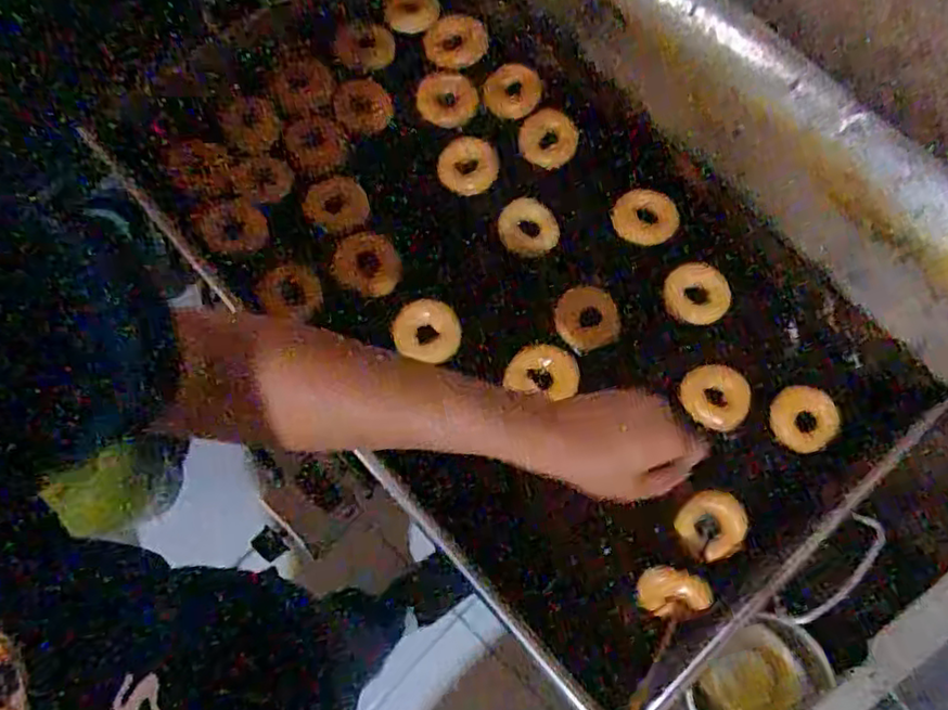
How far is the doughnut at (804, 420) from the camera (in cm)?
78.6
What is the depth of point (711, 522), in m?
0.723
